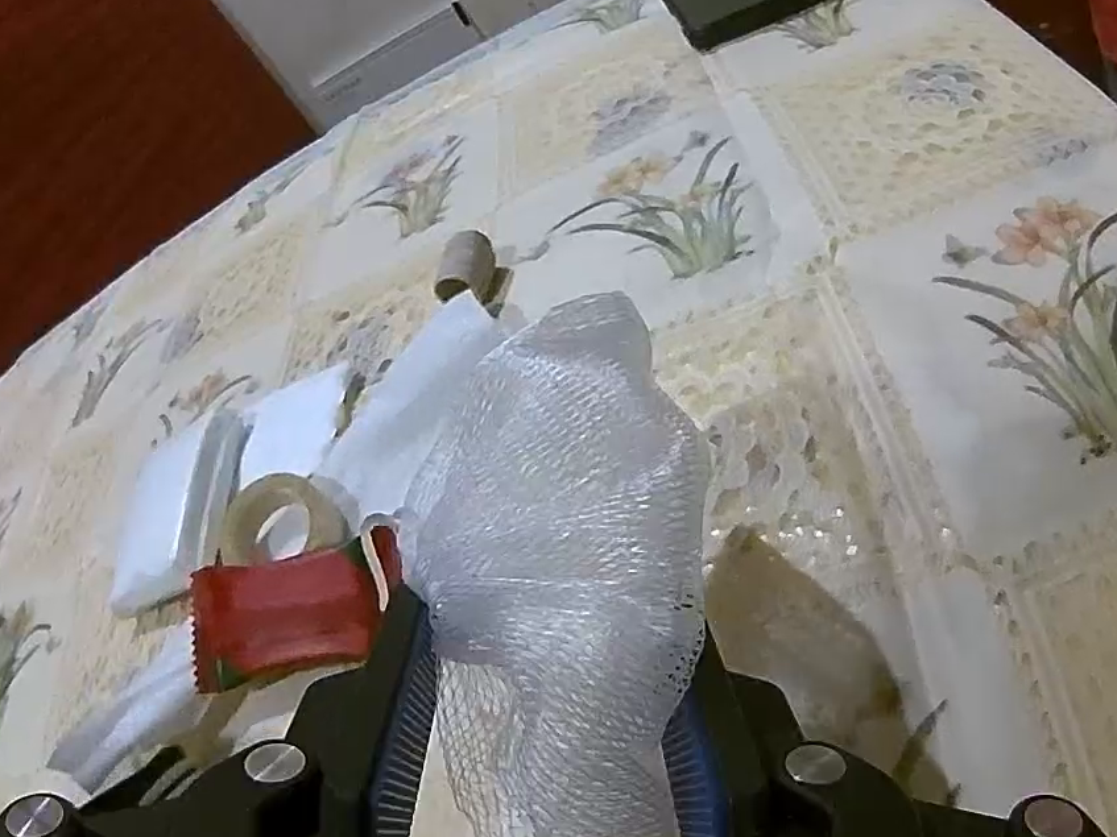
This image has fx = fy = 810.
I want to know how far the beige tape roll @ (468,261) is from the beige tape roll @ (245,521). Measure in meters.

0.112 m

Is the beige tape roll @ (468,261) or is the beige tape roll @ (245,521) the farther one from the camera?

The beige tape roll @ (468,261)

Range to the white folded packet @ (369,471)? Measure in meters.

0.237 m

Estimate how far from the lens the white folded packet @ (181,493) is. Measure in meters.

0.263 m

